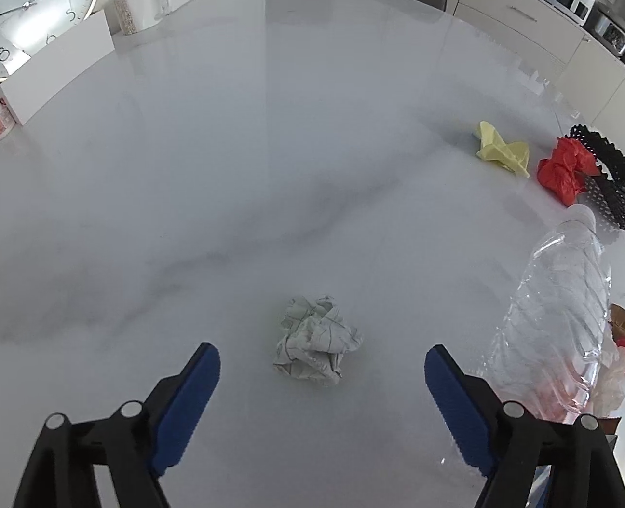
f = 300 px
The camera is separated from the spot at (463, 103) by 27.1 cm.
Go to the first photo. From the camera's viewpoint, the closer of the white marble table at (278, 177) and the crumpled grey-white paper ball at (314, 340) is the crumpled grey-white paper ball.
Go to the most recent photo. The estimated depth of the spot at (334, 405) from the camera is 13.4 cm.
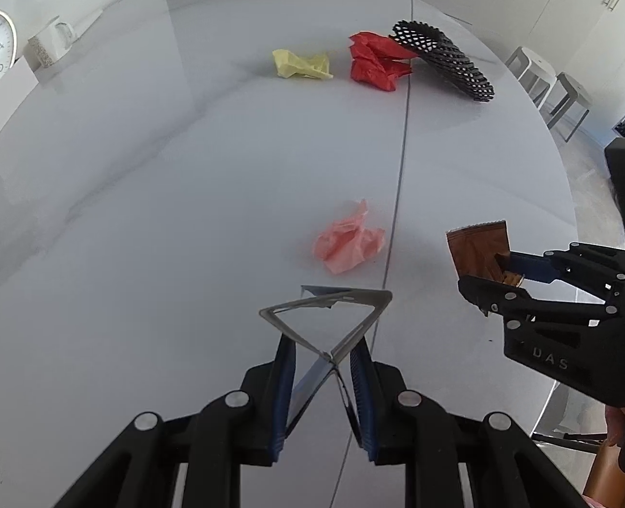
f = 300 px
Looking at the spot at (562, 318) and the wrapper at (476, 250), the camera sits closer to the spot at (562, 318).
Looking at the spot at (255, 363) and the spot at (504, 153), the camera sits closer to the spot at (255, 363).
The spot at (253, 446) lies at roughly 6.0 cm from the camera.
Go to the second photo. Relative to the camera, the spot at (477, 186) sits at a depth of 25.4 cm.
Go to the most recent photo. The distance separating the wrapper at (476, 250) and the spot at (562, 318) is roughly 8.6 cm.
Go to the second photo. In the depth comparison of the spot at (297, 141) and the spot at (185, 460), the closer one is the spot at (185, 460).
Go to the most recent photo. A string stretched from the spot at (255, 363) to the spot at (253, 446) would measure 13.2 cm.
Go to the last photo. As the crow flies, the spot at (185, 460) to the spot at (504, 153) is 37.9 cm.
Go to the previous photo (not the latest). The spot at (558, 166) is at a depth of 19.7 cm.
